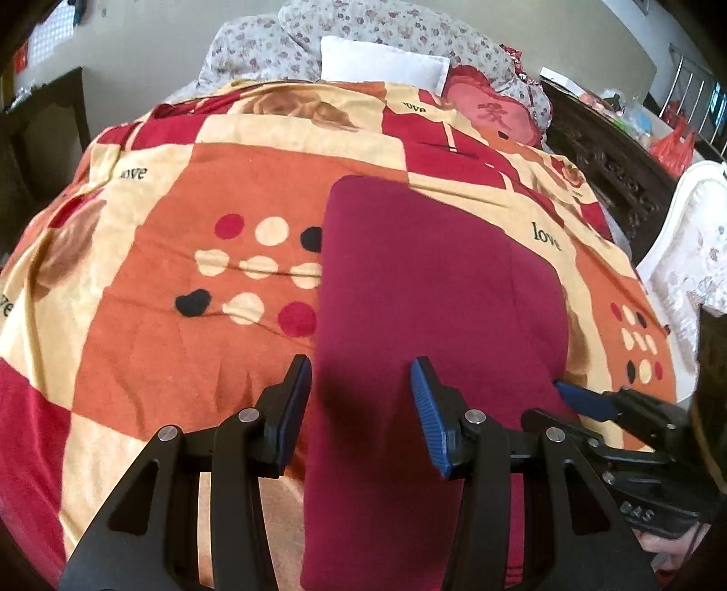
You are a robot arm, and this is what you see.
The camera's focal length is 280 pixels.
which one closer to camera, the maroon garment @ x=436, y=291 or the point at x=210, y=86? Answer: the maroon garment @ x=436, y=291
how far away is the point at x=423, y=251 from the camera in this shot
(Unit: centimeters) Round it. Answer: 17 cm
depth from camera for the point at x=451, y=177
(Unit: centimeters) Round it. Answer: 29 cm
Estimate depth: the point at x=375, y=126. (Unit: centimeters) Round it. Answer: 41 cm
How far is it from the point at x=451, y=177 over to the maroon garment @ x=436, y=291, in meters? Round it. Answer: 0.20 m
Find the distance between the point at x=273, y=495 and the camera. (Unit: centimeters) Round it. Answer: 13 cm
